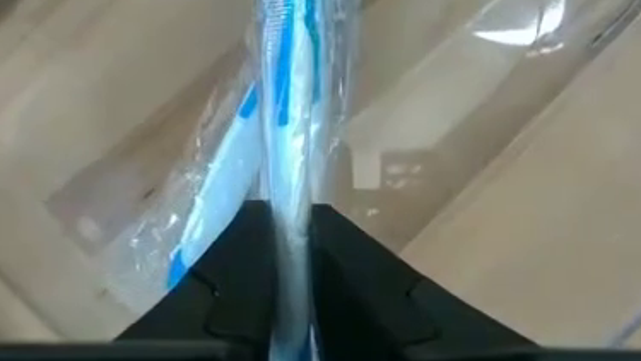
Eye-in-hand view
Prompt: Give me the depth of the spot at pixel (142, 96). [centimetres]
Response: ~16.5 cm.

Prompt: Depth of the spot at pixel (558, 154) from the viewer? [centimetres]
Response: ~18.0 cm.

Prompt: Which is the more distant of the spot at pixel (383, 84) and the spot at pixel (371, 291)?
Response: The spot at pixel (383, 84).

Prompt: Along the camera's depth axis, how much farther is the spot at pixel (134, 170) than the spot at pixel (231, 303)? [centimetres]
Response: ~10.0 cm.

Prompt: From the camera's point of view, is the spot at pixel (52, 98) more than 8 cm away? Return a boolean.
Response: True

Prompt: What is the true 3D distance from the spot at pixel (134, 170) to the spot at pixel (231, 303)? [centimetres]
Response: ~11.2 cm.

